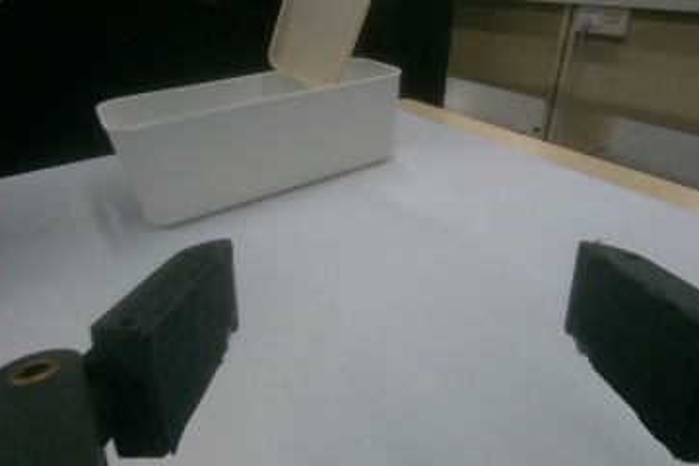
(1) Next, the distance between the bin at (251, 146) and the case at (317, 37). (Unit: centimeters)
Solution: 12.6 cm
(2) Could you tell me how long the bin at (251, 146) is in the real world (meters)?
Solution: 0.254 m
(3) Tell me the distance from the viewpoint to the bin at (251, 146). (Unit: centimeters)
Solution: 36.8 cm
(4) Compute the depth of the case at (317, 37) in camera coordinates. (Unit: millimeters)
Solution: 399 mm
